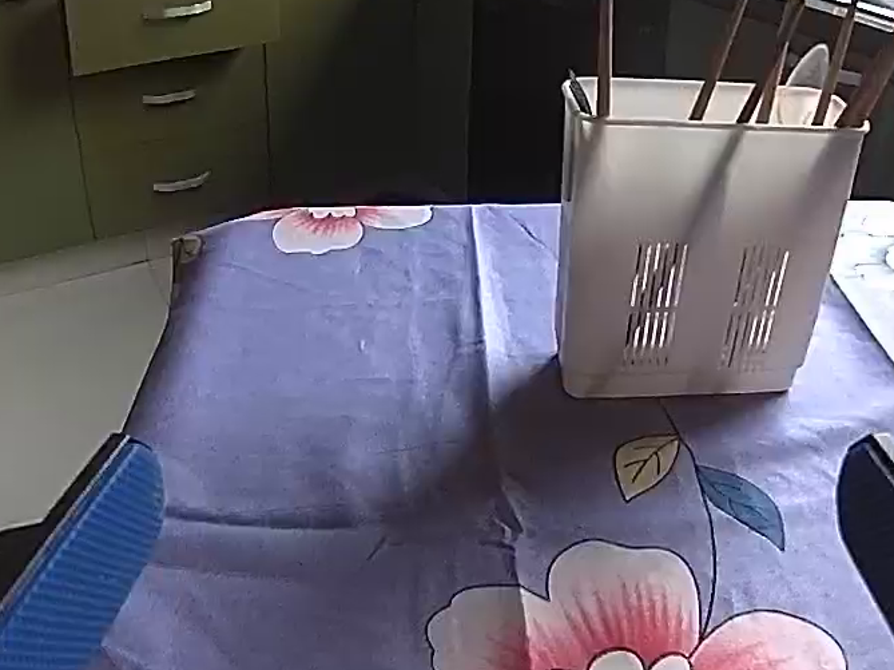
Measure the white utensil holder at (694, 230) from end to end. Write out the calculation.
Real size: about 16.2 cm
Endpoints: (705, 393), (715, 90)
Size in the image = sqrt((715 - 705)^2 + (393 - 90)^2) = 303 px
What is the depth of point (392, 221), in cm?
60.7
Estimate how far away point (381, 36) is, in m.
2.00
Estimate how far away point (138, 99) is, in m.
1.73
